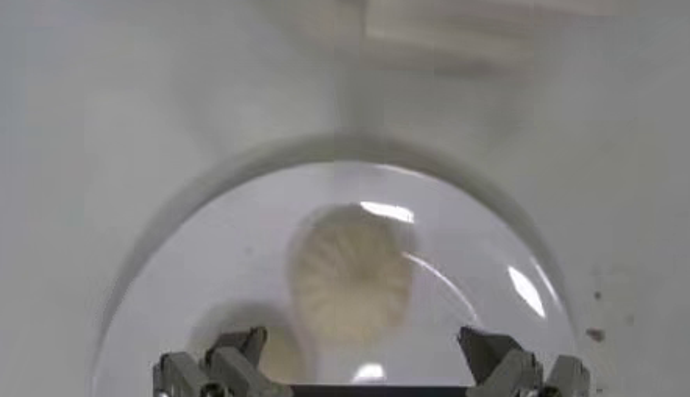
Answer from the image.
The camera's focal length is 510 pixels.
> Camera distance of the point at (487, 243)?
35.4 centimeters
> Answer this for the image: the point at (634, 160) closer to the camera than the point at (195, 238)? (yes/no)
No
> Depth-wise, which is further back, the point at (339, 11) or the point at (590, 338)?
The point at (590, 338)
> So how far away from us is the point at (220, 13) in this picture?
35.7 centimeters
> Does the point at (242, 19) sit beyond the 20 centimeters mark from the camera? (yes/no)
Yes
